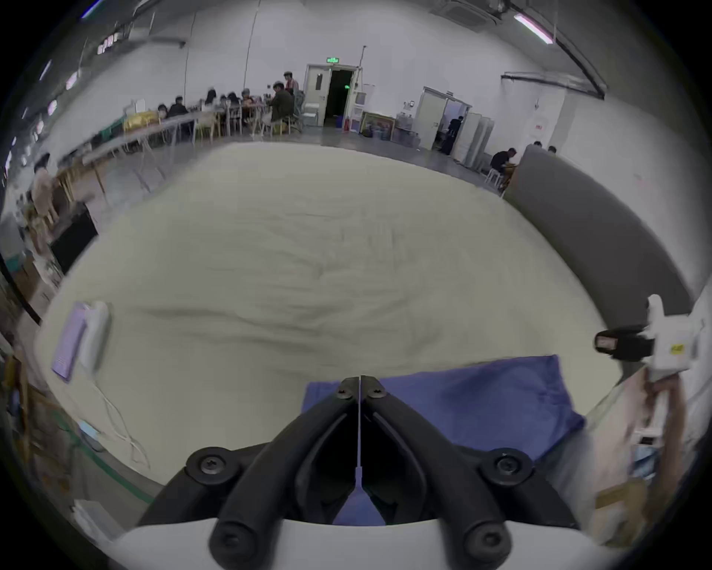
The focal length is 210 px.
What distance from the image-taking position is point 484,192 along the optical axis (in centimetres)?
120.5

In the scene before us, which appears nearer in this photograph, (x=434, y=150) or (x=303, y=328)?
(x=303, y=328)

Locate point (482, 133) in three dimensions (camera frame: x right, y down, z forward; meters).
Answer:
(3.697, -4.480, 4.407)

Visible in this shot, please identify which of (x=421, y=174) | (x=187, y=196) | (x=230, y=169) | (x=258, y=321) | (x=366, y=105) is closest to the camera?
(x=258, y=321)

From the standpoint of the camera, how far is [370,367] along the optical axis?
27.2 cm

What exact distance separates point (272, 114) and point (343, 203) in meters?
4.372

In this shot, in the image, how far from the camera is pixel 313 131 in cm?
447.5

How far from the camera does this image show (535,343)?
364 millimetres

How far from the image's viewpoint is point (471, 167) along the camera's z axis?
532.6 cm

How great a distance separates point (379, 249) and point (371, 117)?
254.66 inches

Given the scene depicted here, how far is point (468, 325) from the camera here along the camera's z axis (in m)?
0.360

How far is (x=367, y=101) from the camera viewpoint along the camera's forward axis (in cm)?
469.6

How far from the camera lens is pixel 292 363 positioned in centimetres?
25.2

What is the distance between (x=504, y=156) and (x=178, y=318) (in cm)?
621.3

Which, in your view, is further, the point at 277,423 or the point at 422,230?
the point at 422,230

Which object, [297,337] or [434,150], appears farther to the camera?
[434,150]

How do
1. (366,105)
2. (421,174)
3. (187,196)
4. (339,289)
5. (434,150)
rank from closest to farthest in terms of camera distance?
1. (339,289)
2. (187,196)
3. (421,174)
4. (366,105)
5. (434,150)

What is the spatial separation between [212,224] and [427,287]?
50.0 cm

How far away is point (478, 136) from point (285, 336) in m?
7.194

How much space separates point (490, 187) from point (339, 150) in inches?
198.84

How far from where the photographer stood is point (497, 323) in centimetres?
38.1

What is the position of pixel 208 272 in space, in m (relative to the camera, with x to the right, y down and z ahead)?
(-0.261, -0.023, 0.314)

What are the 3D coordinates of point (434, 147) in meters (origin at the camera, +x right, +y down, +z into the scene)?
(2.765, -4.904, 6.126)
